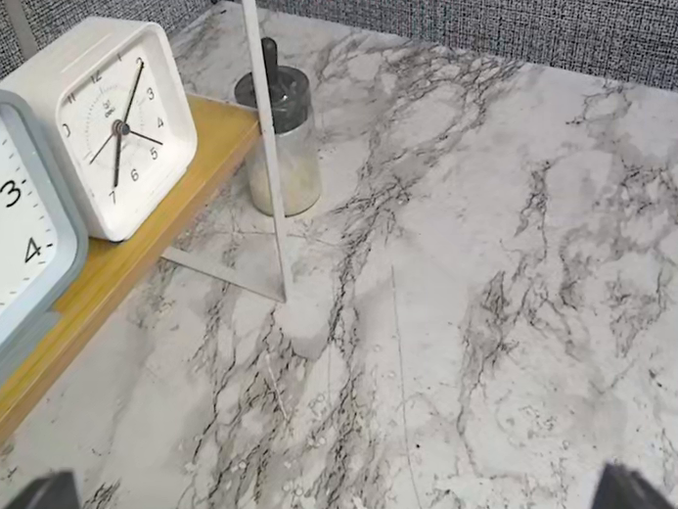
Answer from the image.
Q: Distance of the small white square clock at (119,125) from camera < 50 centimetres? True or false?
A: true
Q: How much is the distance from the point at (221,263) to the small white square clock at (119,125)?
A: 23 centimetres
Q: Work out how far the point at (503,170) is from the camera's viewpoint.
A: 59 centimetres
